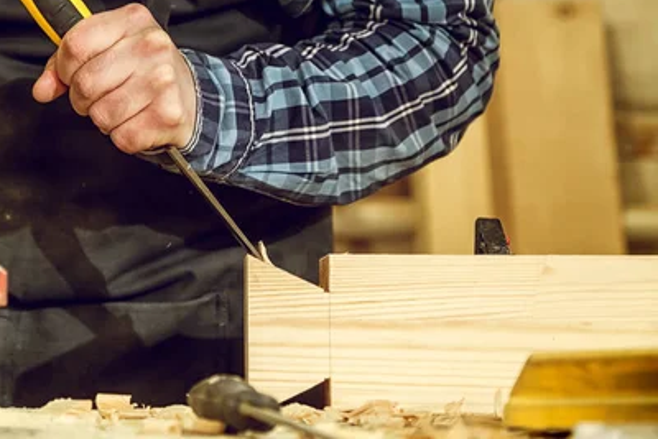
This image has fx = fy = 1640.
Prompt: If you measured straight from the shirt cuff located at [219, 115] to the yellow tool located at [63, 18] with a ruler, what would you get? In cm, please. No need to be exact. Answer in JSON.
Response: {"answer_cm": 15}

